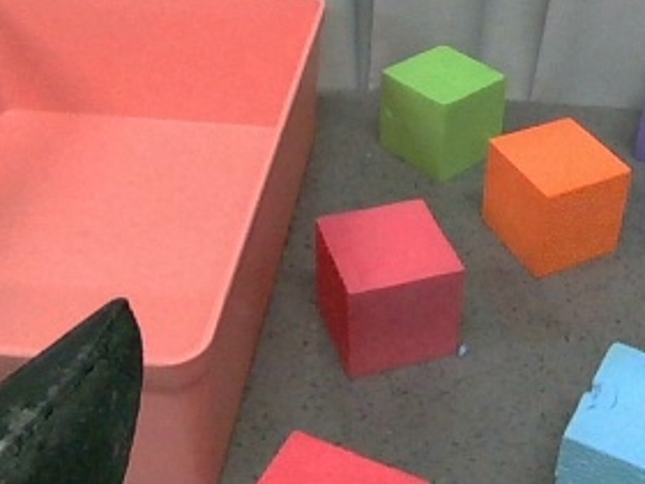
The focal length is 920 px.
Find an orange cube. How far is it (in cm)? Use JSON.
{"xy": [556, 199], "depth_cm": 50.7}
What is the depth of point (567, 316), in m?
0.511
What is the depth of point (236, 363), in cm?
40.8
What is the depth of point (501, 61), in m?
0.711
